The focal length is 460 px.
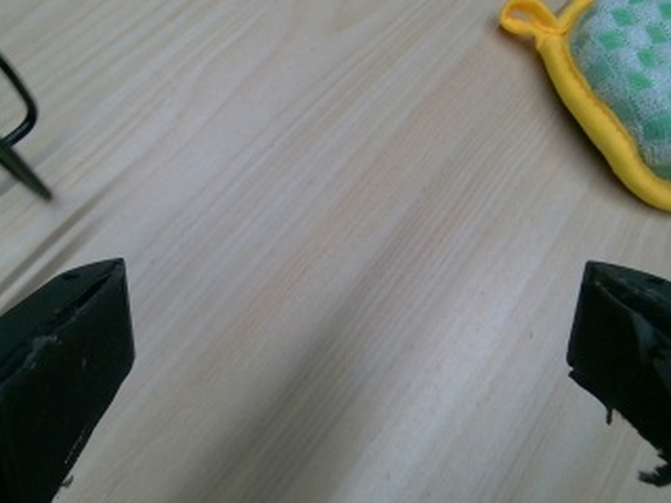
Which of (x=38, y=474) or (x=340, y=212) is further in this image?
(x=340, y=212)

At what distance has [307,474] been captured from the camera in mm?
149

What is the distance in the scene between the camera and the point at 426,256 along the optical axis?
0.182 meters

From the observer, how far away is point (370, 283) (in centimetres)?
17.4

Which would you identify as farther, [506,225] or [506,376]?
[506,225]

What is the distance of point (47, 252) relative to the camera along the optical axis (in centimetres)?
15.6

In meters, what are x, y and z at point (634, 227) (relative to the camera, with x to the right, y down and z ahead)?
(0.129, -0.010, 0.204)

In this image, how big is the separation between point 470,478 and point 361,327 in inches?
2.47

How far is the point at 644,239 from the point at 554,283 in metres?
0.051

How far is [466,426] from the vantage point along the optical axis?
6.45 inches

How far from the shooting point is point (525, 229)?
0.194 metres

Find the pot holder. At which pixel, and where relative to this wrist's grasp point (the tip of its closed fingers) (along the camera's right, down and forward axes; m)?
(665,99), offset (0.130, -0.069, 0.077)

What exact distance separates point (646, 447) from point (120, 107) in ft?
0.787

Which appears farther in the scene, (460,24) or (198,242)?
(460,24)

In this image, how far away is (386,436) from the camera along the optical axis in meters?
0.158

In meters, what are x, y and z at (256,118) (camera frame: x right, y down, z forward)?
(-0.033, -0.056, 0.188)

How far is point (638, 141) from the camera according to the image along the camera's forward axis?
19.3cm

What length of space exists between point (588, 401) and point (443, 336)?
0.059m
